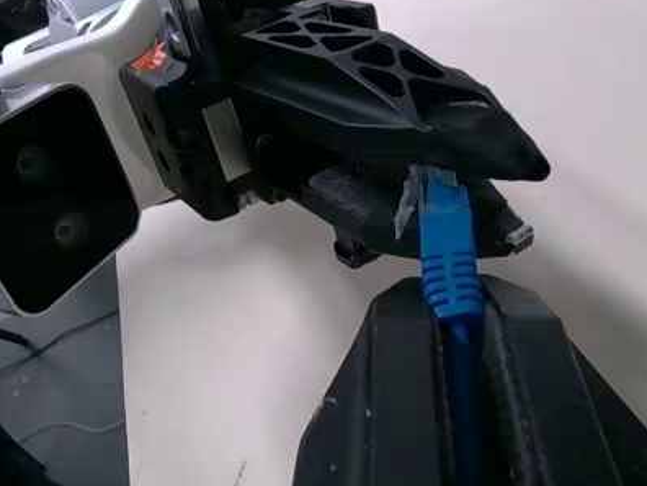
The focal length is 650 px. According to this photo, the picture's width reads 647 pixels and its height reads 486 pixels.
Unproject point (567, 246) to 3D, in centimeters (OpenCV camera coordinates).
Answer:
(8.1, 0.1, 20.8)

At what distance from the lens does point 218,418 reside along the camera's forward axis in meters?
0.23

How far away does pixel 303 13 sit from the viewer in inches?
5.85

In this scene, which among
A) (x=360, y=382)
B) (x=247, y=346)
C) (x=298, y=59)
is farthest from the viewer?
(x=247, y=346)

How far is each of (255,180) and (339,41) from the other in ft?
0.15

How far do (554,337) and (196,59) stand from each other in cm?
10.2

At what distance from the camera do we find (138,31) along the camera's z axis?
0.524ft

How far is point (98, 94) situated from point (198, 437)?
0.416 ft

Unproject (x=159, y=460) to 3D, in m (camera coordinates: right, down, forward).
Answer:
(-0.058, 0.077, 0.233)

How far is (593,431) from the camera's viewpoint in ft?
0.20

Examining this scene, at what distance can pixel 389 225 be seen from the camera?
0.414 ft

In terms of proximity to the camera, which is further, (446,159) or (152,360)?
(152,360)

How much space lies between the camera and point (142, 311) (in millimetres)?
296

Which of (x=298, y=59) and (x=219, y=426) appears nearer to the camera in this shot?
(x=298, y=59)

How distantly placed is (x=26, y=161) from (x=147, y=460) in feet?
0.45

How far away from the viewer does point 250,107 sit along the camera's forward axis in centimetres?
14.5

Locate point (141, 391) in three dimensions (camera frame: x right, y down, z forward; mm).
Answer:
(-72, 59, 263)

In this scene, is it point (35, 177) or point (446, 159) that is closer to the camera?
point (446, 159)

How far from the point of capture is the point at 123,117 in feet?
0.54

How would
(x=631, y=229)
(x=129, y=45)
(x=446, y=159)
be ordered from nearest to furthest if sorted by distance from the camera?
(x=446, y=159) → (x=129, y=45) → (x=631, y=229)

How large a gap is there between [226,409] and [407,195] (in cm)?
14.4

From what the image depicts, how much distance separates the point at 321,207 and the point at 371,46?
40 millimetres

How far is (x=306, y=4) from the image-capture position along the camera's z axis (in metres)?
0.16
